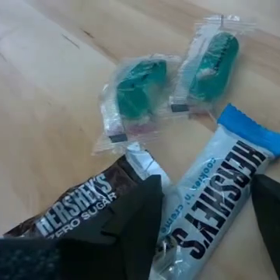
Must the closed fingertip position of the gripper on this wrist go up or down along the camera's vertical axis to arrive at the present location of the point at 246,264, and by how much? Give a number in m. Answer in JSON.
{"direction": "down", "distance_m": 0.027}

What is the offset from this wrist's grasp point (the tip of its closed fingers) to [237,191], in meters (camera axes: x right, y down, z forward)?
(0.009, 0.001, -0.009)

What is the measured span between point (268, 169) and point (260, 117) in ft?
0.086

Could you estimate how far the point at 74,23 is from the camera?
0.191 m

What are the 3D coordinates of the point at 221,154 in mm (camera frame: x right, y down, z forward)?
(34, 6, 102)

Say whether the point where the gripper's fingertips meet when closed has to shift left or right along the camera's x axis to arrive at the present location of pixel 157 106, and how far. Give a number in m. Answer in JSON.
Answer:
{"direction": "left", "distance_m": 0.020}

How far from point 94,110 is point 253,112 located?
0.278ft

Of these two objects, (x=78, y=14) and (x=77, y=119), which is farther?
(x=78, y=14)

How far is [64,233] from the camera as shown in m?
0.107

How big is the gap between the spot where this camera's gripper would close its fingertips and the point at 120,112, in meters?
0.059

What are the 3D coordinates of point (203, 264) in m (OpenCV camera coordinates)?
(0.024, 0.047, 0.092)

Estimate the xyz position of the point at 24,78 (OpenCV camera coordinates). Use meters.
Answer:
(-0.072, -0.039, 0.176)

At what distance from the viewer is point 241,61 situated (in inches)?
5.17

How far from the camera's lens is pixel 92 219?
0.070 meters

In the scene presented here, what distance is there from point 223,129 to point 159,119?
35 mm

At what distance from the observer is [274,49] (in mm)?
128

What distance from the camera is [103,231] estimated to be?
0.206 ft

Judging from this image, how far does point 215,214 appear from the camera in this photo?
9.5 centimetres

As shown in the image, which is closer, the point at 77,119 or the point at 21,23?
the point at 77,119

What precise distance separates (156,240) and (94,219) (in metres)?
0.033

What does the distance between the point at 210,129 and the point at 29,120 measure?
0.339ft

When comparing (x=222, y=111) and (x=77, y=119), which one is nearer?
(x=222, y=111)

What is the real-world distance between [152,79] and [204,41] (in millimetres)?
37

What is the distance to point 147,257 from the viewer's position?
8.1 centimetres

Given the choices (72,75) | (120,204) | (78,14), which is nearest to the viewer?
(120,204)

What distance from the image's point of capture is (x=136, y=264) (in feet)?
0.230

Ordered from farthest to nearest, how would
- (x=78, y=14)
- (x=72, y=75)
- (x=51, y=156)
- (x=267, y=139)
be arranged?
(x=78, y=14) > (x=72, y=75) > (x=51, y=156) > (x=267, y=139)
